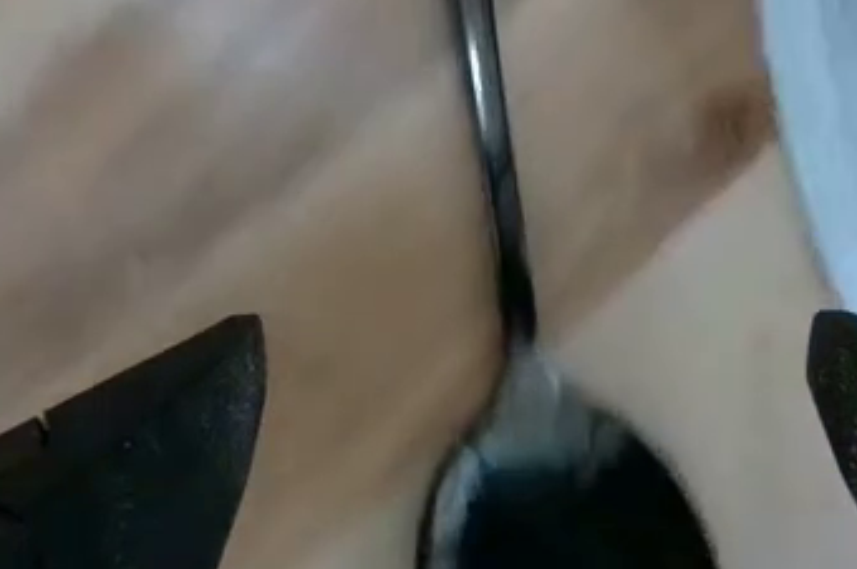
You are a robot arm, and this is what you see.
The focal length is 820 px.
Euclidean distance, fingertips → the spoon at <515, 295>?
0.016 metres.
